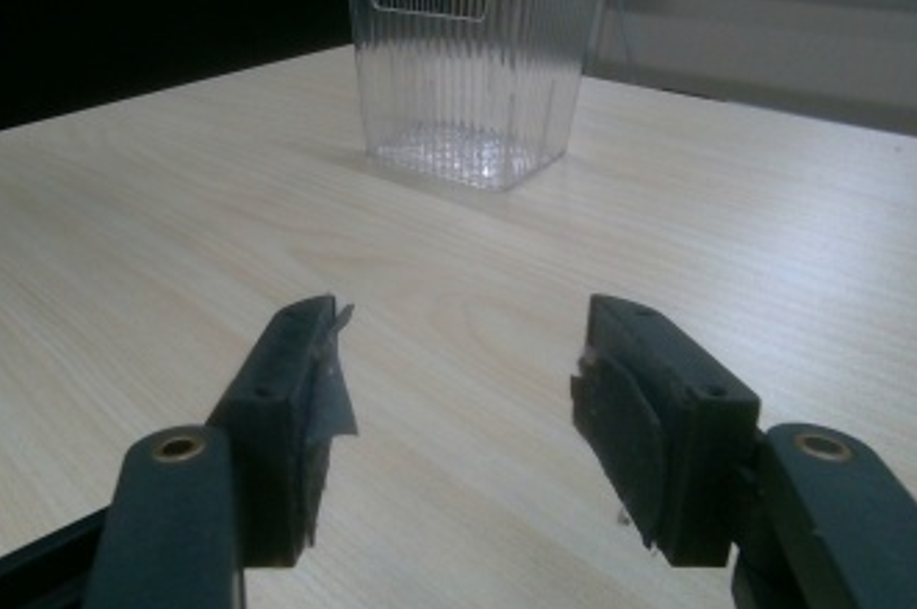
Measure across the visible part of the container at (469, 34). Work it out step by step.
True size ≈ 12.1 cm
Opposite edges: (358, 78), (577, 78)
Size in pixels = 577 − 358 = 219 px
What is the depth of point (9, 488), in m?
0.17
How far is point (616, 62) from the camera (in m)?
1.55
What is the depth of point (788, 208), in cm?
30.1
